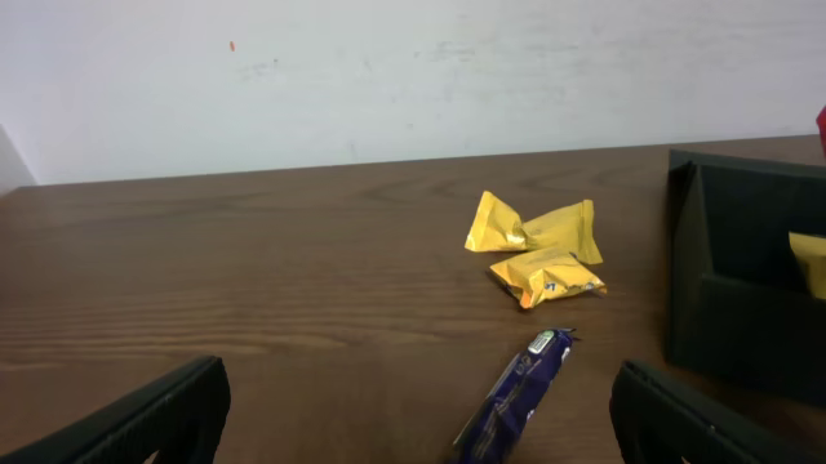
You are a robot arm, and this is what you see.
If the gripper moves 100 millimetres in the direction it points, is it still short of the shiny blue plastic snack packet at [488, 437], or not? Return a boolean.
False
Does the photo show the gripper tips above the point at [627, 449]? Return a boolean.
True.
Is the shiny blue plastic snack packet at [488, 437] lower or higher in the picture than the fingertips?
Lower.
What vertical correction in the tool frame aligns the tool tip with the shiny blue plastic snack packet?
Down by 117 millimetres.
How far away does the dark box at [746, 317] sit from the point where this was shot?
239 millimetres.
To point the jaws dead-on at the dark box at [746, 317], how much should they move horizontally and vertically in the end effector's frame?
Right by 192 millimetres and down by 77 millimetres.
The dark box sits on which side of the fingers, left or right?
Right.
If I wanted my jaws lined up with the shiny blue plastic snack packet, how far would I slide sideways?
Right by 38 millimetres.
